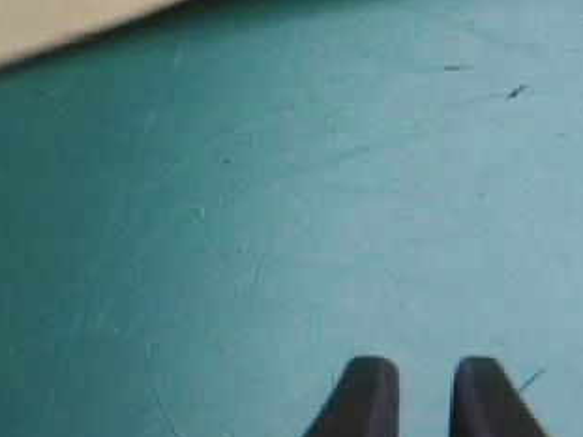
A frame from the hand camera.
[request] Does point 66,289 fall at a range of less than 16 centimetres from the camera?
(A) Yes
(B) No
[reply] B
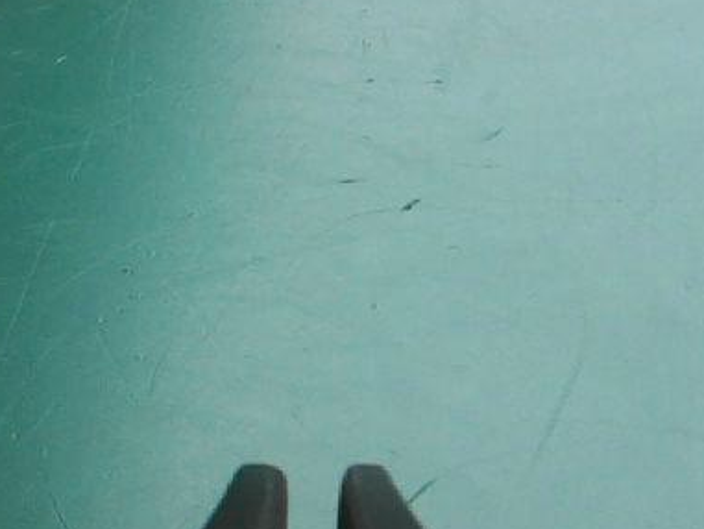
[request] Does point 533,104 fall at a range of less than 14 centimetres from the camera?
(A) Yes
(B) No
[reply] B
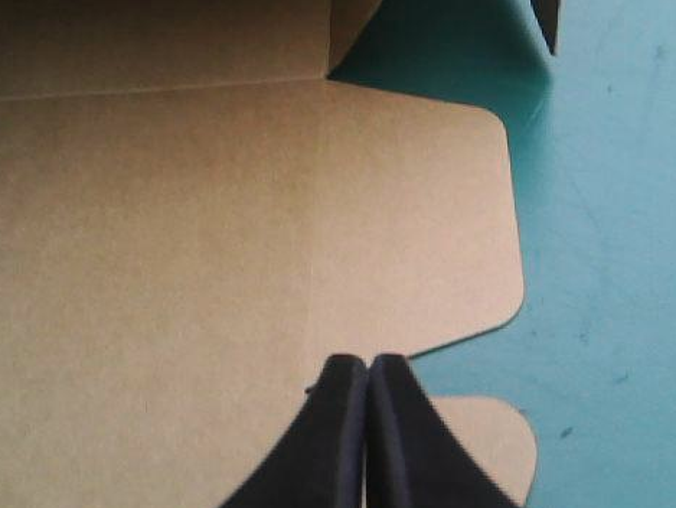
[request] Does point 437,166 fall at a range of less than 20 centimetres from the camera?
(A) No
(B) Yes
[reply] A
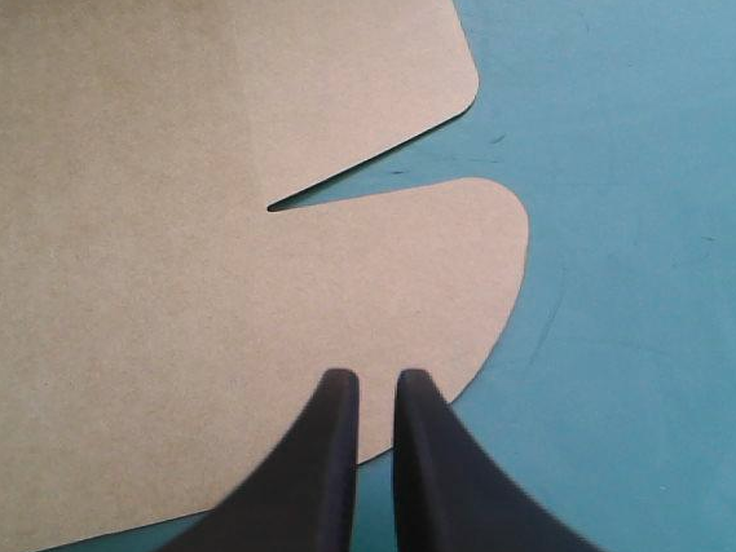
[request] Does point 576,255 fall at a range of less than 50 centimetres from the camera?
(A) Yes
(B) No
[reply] A
